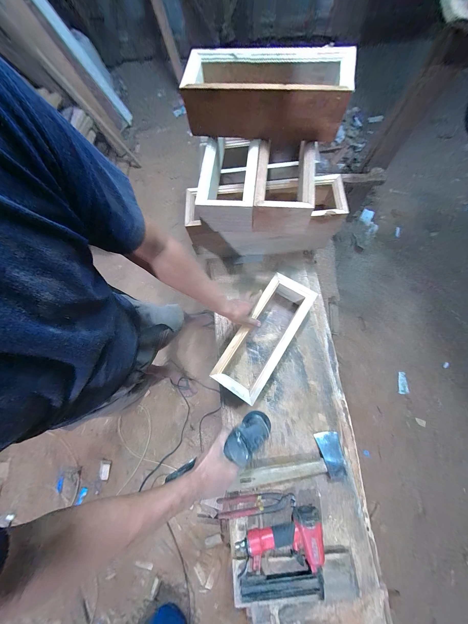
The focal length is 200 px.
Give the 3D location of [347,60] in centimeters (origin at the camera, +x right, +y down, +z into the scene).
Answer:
(28.7, -63.4, 50.9)

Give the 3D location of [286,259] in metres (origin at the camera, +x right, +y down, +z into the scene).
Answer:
(0.213, -0.213, 0.816)

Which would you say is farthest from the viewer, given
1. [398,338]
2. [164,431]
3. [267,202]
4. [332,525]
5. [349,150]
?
[349,150]

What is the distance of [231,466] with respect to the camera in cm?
43.2

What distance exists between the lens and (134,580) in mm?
1169

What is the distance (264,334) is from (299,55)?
774mm

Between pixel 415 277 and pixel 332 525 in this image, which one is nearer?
pixel 332 525

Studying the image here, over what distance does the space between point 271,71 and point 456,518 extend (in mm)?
2476

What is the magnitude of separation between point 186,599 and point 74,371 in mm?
1733

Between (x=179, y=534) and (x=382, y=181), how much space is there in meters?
2.28

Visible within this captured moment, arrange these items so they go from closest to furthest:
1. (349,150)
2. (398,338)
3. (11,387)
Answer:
1. (11,387)
2. (398,338)
3. (349,150)

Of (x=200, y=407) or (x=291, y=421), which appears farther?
(x=200, y=407)

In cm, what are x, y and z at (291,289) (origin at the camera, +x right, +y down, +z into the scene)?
(19.4, -7.7, 67.9)

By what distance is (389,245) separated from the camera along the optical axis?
5.553 feet

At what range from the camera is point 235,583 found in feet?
1.74

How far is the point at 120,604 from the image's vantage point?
1.16 meters

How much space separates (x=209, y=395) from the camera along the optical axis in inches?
49.96

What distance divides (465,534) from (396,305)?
58.13 inches

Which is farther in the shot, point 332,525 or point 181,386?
point 181,386

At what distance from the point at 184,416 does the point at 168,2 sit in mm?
3145

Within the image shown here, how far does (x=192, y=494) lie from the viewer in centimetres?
38.6

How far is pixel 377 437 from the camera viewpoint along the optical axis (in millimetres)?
1368

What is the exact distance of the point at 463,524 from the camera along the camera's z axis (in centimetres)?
127.0
